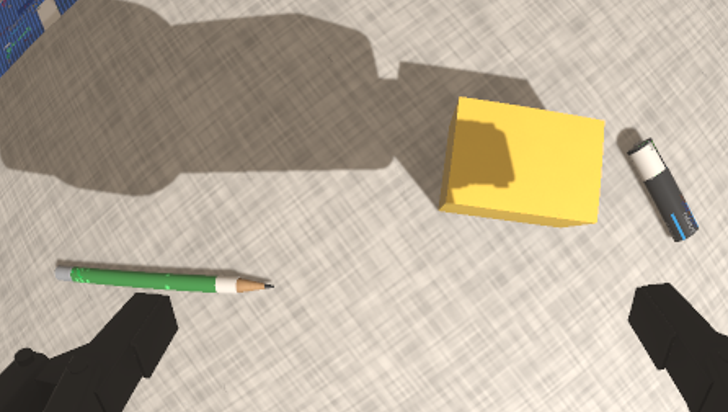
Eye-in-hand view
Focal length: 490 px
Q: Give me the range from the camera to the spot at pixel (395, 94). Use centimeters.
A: Roughly 22.5 cm.
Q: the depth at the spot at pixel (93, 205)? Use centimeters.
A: Roughly 23.5 cm.
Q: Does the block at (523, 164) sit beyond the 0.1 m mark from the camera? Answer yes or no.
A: Yes.
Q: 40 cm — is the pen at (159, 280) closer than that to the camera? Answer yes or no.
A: Yes.
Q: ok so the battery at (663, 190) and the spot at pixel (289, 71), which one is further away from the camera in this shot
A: The spot at pixel (289, 71).
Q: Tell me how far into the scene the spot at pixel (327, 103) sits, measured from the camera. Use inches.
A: Roughly 9.0 in.
